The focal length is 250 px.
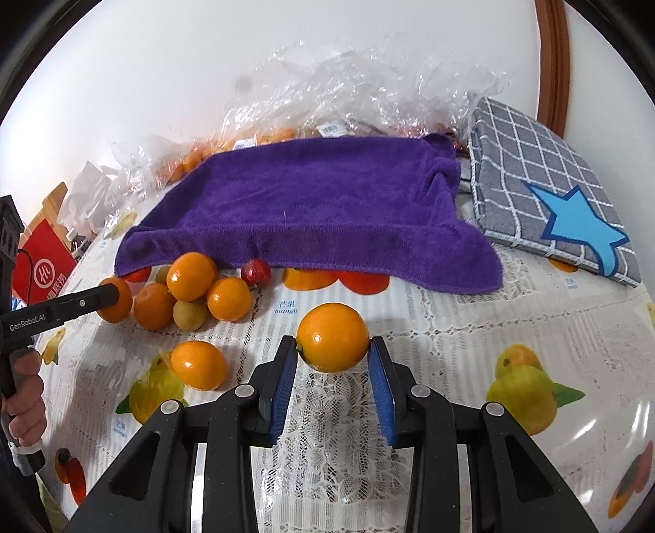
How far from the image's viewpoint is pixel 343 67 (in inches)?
12.88

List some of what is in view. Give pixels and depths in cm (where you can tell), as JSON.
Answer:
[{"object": "red fruit", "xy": [256, 272], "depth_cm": 17.9}, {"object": "blue star", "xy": [549, 197]}, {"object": "red box", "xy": [41, 267]}, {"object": "loose kumquat", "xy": [199, 365], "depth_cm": 12.7}]

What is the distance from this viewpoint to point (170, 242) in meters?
0.21

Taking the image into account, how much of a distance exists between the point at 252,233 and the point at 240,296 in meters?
0.05

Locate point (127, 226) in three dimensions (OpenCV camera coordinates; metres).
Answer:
(-0.347, -0.088, 0.314)

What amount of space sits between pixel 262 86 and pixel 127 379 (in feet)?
1.59

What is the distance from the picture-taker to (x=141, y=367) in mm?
150

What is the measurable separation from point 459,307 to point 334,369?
102mm

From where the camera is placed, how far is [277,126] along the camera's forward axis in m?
0.38

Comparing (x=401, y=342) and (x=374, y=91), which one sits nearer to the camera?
(x=401, y=342)

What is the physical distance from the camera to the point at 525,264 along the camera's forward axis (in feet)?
0.56

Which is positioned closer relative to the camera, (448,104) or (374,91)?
(448,104)

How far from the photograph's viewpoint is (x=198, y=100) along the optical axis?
0.39 m

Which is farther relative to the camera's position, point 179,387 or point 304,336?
point 179,387

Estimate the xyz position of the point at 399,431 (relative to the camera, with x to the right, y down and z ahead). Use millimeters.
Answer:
(19, 43, 60)

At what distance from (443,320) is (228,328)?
15.0cm

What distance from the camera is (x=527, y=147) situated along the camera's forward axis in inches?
9.51

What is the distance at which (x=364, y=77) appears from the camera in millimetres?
310
